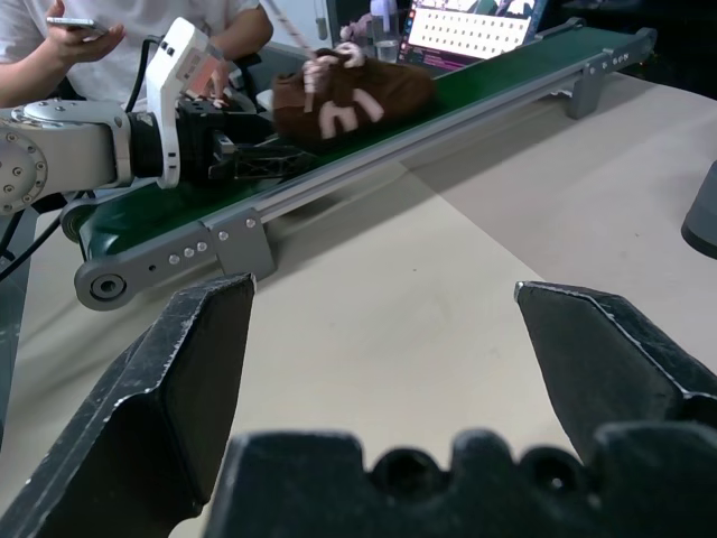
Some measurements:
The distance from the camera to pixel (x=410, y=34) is 84.7 centimeters.
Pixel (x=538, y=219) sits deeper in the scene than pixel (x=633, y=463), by 34.4 centimeters.
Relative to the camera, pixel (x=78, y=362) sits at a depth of 31.8 centimeters.
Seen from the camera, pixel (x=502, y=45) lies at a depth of 68.6 centimeters.
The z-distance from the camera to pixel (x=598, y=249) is 35.3 centimeters.
